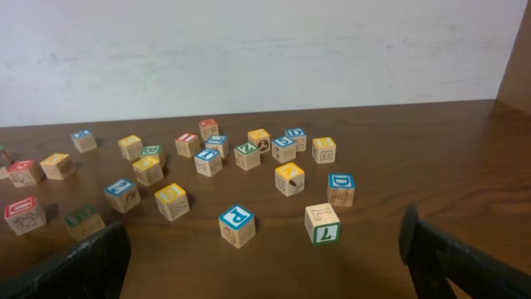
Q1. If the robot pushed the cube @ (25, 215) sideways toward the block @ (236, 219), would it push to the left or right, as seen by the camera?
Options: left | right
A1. right

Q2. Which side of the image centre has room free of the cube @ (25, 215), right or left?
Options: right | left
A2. right

